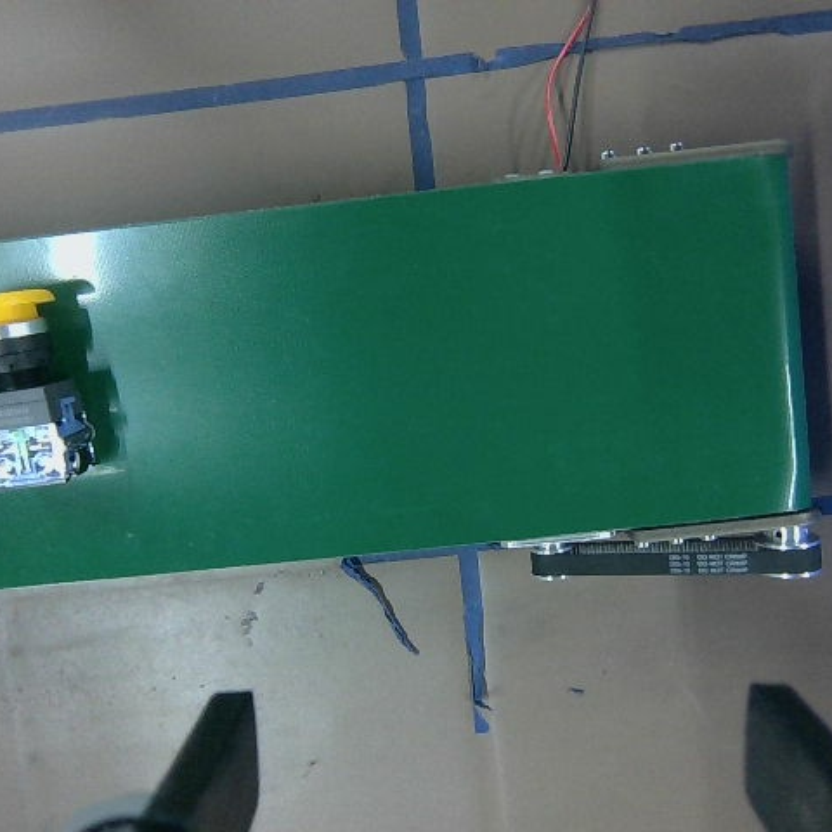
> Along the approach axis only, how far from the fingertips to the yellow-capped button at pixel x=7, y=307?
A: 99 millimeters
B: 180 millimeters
B: 180 millimeters
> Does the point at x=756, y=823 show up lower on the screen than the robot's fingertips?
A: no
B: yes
B: yes
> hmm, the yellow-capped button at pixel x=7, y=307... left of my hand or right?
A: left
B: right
A: left
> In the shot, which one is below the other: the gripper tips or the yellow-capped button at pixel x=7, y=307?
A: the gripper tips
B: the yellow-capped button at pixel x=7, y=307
A: the gripper tips
